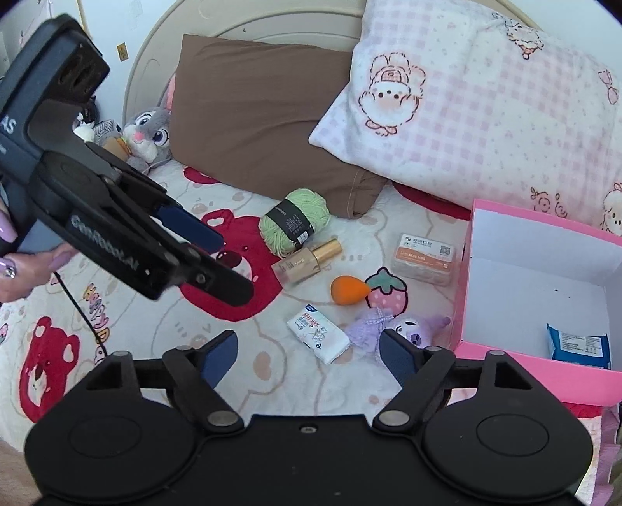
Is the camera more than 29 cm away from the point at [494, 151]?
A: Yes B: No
A

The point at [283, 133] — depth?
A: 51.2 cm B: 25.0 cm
A

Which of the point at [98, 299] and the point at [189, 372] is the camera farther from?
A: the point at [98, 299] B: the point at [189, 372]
A

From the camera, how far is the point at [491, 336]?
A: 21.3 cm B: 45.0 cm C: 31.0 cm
C

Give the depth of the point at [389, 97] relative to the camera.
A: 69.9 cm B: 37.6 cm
B

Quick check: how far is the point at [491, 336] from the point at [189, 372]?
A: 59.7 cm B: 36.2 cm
B

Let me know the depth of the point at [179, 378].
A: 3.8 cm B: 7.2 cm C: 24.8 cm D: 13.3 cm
B

